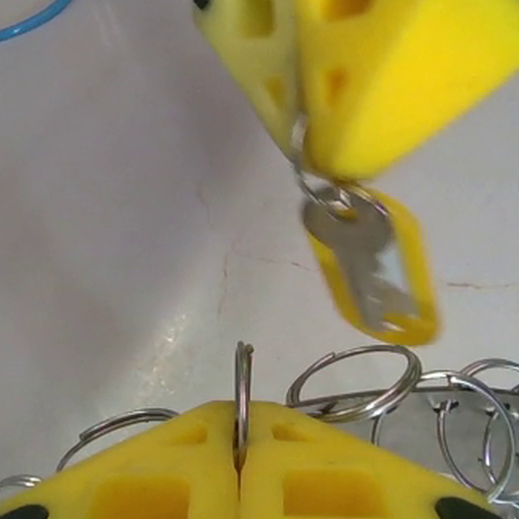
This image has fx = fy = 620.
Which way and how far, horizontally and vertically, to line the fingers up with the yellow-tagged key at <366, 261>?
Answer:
right: 0.02 m, up: 0.02 m
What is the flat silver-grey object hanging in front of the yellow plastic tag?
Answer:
A key
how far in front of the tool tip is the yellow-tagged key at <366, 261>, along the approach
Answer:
0.02 m
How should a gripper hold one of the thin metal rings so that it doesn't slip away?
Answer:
Pinch the ring's wire firmly between the fingertips and keep the grip steady while moving it.
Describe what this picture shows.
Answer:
Yellow gripper fingers hold a metal ring in the foreground while another yellow gripper holds a key with a yellow tag above a whitish surface, with more metal rings nearby.
